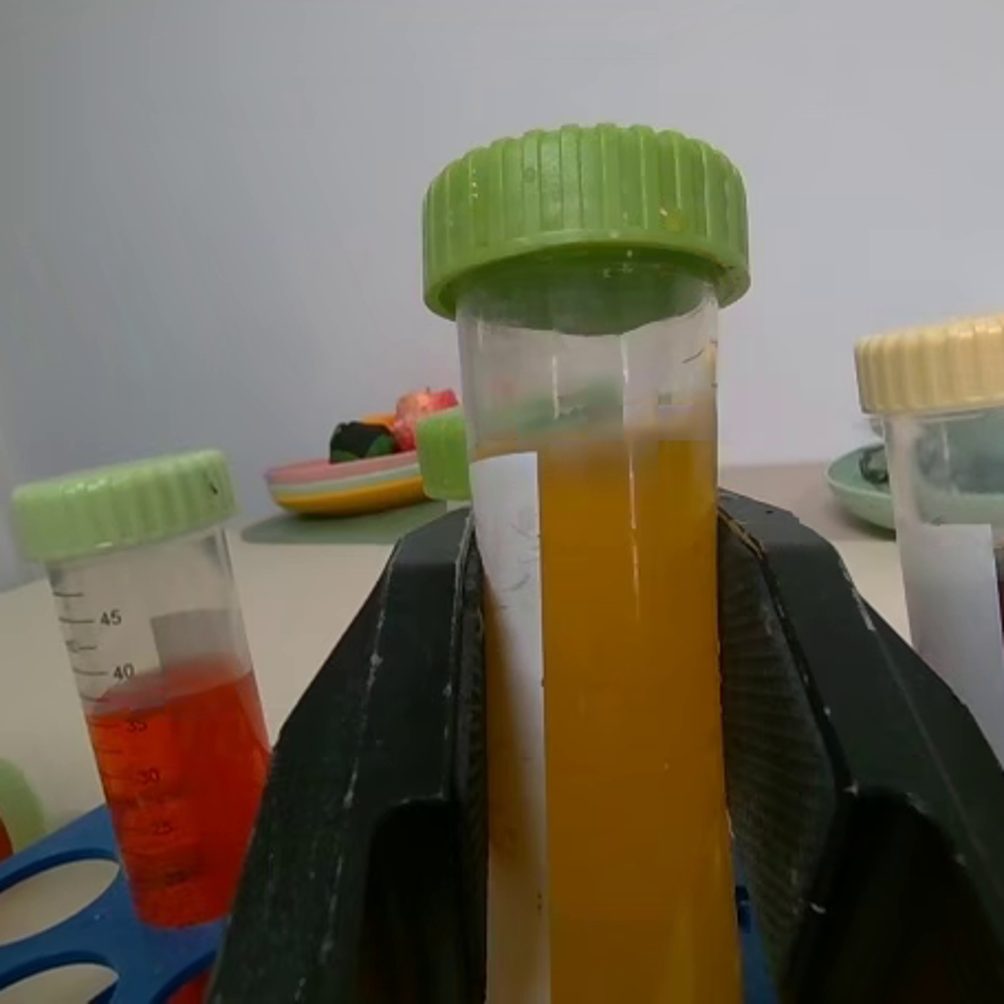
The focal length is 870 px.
- depth of the green cap at (137,503): 13cm
